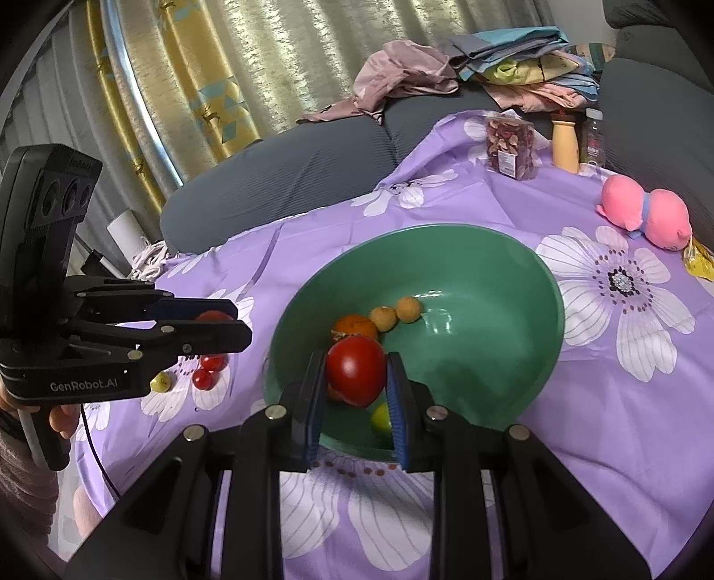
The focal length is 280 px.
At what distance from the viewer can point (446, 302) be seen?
25.7 centimetres

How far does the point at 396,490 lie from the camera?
0.15 meters

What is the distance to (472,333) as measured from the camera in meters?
0.23

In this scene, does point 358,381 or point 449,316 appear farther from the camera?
point 449,316

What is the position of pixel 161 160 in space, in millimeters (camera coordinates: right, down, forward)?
(-891, -593, 893)

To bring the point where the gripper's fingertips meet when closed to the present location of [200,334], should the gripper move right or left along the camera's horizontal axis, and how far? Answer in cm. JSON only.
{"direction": "left", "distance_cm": 7.9}

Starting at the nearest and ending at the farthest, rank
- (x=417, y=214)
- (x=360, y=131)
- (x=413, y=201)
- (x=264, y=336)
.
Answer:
(x=264, y=336) < (x=417, y=214) < (x=413, y=201) < (x=360, y=131)

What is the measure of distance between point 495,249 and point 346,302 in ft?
0.48

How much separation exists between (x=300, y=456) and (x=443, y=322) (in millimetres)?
207

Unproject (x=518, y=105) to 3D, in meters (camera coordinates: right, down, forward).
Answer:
(0.363, -0.422, 0.434)

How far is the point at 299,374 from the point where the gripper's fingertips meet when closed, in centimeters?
9.1

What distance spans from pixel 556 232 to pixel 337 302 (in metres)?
0.31

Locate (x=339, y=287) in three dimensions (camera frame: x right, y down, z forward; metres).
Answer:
(-0.018, -0.004, 0.260)

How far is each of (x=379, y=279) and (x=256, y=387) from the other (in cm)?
16.3

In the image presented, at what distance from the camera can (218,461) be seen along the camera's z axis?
0.201 feet

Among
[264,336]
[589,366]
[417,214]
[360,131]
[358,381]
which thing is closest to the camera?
[358,381]

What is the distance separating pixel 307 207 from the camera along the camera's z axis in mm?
649

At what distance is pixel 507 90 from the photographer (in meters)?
0.43

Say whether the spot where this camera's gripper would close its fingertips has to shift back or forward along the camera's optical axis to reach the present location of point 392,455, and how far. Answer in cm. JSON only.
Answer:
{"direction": "back", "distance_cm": 2.3}

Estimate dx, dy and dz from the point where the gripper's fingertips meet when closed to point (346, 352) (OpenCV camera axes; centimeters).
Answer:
(-0.6, -1.2, -2.0)

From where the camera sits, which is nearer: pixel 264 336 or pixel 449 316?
pixel 449 316

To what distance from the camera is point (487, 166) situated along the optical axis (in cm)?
49.5

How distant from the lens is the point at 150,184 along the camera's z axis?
0.97 m

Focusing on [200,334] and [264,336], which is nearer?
[200,334]

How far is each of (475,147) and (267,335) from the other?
558 mm

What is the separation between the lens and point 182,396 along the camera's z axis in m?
0.29

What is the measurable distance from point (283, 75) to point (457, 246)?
3.406 ft
